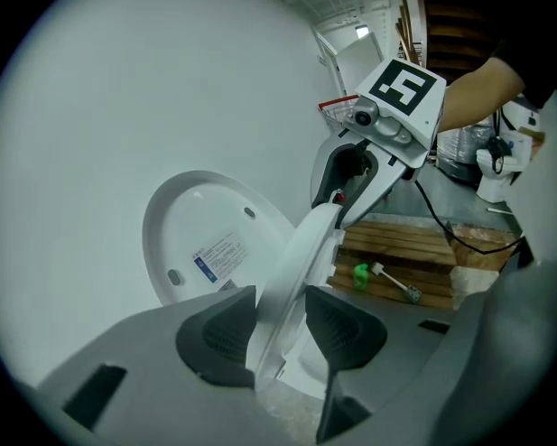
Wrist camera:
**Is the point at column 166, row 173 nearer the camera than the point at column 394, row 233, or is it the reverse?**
The nearer one is the point at column 166, row 173.

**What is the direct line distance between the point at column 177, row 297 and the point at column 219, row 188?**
Roughly 11.8in in a straight line.

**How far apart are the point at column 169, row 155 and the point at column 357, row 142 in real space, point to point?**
I get 16.1in.

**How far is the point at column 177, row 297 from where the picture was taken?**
About 10.1in from the camera.

